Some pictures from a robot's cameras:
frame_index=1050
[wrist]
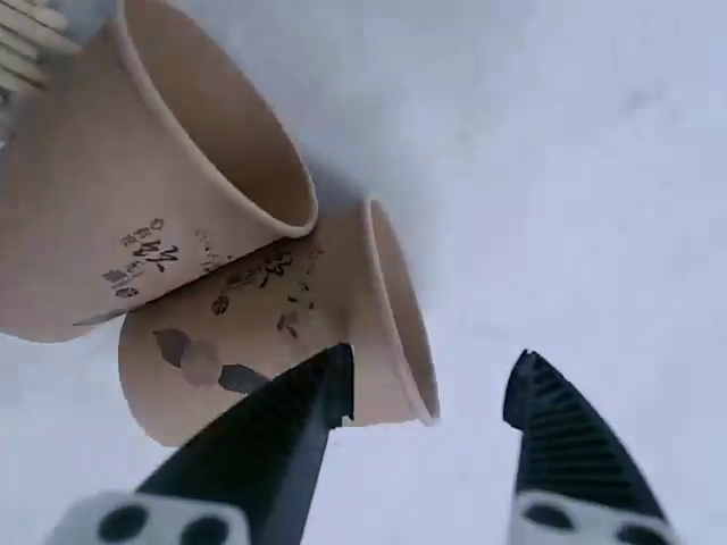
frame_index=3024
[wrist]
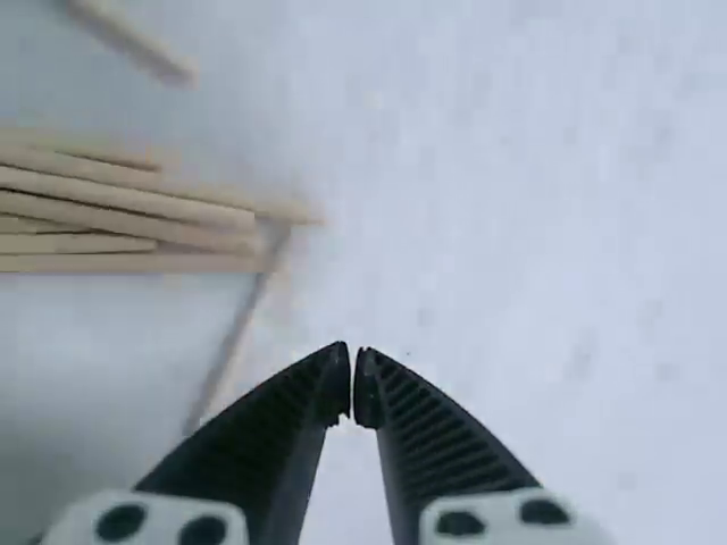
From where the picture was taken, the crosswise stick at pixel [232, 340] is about 16 centimetres away.
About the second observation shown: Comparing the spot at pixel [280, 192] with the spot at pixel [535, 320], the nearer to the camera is the spot at pixel [280, 192].
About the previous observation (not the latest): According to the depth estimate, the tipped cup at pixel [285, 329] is 14 centimetres from the camera.
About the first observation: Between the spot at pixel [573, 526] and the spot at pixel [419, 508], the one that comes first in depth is the spot at pixel [573, 526].
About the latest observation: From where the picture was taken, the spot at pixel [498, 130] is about 16 centimetres away.
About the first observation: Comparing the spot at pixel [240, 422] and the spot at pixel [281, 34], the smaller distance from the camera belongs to the spot at pixel [240, 422].
